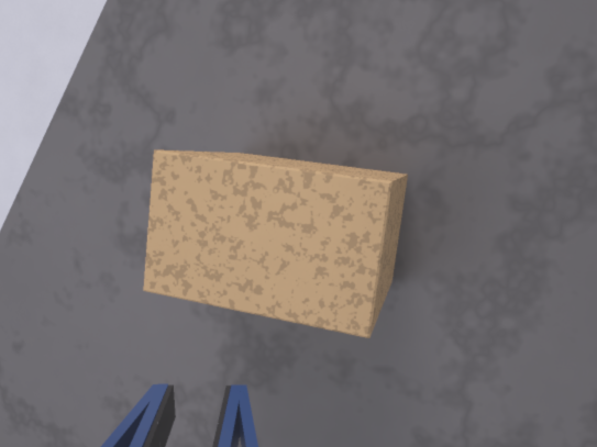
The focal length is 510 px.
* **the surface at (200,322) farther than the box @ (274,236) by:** 11.2 cm
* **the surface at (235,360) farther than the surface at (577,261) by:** 5.4 cm
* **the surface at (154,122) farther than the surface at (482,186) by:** 4.3 cm
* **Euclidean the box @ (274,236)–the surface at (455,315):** 12.2 cm
